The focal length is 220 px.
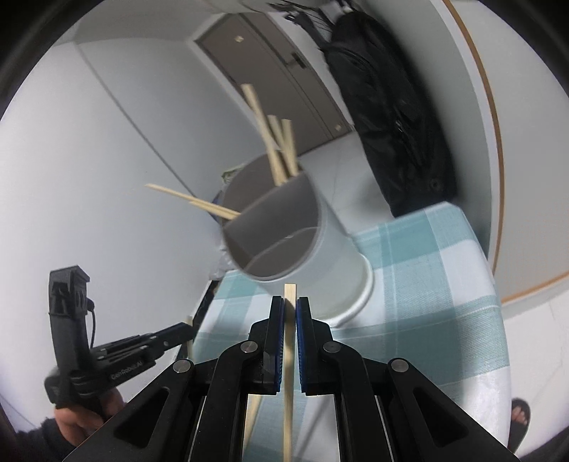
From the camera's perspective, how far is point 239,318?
0.339m

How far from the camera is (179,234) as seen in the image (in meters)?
1.190

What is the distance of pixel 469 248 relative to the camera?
185 millimetres

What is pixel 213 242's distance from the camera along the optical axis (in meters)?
1.399

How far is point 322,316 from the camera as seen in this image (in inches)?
9.08

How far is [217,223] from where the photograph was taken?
4.831ft

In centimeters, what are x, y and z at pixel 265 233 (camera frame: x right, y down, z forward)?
(-2.7, -1.4, 23.4)

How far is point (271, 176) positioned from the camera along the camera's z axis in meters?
0.231

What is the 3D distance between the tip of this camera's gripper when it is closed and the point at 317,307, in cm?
9.4

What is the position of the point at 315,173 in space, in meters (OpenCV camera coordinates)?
(0.215, -0.626, 1.793)

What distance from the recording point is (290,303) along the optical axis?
122mm

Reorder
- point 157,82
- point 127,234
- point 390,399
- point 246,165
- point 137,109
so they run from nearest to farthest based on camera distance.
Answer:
point 390,399 < point 246,165 < point 127,234 < point 137,109 < point 157,82

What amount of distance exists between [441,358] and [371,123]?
334mm

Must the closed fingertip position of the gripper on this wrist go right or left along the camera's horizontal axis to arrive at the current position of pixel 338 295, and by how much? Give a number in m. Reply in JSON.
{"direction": "right", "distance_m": 0.046}

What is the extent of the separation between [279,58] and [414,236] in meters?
2.404

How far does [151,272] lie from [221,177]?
3.103 ft

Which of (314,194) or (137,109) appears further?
(137,109)

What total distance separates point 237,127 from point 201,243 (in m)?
1.375

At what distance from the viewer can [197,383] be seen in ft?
0.195

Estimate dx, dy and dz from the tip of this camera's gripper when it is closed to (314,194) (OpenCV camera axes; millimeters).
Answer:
(20, -82, 58)

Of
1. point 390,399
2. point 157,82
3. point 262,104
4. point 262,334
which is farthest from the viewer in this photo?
point 262,104

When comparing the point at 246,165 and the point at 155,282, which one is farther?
the point at 155,282

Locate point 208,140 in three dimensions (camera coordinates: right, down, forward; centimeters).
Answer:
(-68.3, -88.9, 158.6)

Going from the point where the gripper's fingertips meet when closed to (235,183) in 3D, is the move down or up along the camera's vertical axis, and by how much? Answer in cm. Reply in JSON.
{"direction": "up", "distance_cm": 10.9}

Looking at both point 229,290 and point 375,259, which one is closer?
point 375,259

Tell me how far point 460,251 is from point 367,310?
0.128 metres

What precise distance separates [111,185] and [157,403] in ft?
4.226
